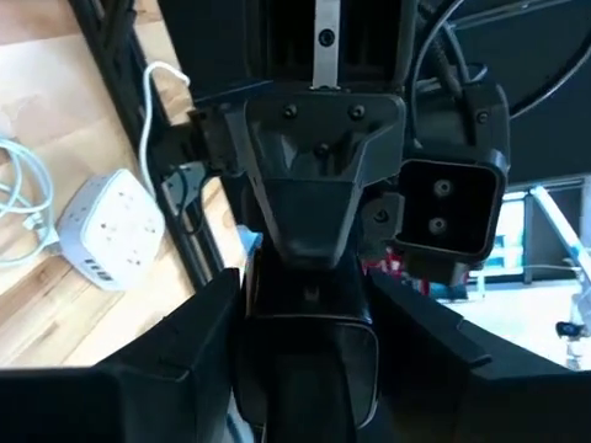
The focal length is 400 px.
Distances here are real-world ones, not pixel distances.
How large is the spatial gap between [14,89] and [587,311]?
191.77 inches

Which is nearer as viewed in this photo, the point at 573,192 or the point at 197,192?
the point at 197,192

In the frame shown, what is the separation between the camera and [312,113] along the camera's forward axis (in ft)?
0.482

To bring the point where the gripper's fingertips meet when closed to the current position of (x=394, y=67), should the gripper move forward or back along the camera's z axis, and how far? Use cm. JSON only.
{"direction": "forward", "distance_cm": 4.5}

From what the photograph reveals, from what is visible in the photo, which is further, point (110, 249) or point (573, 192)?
point (573, 192)

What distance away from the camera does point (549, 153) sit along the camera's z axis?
4.060ft

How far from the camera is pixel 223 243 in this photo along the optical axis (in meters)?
0.694

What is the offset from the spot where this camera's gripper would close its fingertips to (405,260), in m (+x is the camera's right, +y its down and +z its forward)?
(0.051, 0.002, 0.095)

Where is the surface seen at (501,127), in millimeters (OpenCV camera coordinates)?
(113, -52, 225)

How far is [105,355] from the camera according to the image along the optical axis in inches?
16.48

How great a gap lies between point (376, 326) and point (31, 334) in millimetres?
366

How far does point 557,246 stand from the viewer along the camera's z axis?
13.348 ft

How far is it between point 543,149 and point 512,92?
13.21 inches

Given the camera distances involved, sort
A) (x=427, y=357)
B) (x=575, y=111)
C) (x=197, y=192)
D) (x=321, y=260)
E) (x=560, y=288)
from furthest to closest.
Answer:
(x=560, y=288) → (x=575, y=111) → (x=197, y=192) → (x=321, y=260) → (x=427, y=357)

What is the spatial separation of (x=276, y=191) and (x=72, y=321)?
0.360 metres

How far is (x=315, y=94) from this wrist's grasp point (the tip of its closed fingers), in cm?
7.3

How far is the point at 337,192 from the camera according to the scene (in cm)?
11.5

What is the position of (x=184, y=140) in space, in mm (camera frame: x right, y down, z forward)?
(-138, -99, 484)

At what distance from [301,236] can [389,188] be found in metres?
0.101

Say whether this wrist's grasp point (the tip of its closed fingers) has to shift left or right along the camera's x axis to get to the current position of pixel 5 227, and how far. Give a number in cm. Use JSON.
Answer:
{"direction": "left", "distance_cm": 25.5}

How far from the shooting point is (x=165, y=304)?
0.527 metres

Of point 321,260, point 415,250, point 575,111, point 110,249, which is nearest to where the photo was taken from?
point 321,260

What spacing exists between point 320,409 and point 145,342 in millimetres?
33

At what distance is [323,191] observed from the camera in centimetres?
11.6

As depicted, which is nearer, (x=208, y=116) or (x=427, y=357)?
(x=427, y=357)

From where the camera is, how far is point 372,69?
0.160 meters

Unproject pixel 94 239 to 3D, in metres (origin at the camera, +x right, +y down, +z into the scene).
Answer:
(-0.192, 0.017, 0.369)
